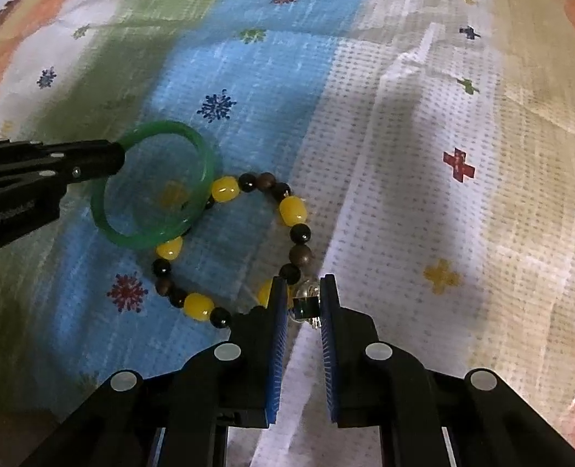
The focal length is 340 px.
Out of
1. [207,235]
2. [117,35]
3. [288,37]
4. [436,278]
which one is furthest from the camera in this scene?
[117,35]

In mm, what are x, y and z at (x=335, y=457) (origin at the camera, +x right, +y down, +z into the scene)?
(19, 100, 124)

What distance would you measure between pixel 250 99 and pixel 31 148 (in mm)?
127

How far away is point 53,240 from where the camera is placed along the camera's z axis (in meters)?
0.17

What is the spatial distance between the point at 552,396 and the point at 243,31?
0.29m

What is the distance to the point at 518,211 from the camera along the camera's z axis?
0.14m

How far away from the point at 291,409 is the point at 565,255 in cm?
16.1

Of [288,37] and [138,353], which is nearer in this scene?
[138,353]

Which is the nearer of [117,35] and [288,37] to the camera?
[288,37]

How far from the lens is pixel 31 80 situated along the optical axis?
8.60 inches

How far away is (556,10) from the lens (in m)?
0.19

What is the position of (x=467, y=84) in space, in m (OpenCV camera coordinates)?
(0.107, -0.088, 0.166)

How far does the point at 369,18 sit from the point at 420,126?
0.319 ft

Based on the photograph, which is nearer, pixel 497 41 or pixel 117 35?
pixel 497 41

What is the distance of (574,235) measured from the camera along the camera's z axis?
0.451 feet

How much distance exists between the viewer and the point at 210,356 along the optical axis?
7.5cm

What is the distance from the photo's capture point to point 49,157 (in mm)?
124

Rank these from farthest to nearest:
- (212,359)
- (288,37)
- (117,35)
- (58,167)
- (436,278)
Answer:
(117,35) > (288,37) > (436,278) > (58,167) > (212,359)

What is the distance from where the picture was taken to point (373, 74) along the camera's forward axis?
0.573 feet

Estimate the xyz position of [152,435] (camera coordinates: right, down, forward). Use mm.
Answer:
(-30, 45, 61)

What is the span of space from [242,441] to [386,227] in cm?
12.0

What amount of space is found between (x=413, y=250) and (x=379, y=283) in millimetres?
22

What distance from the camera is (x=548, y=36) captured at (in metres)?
0.18
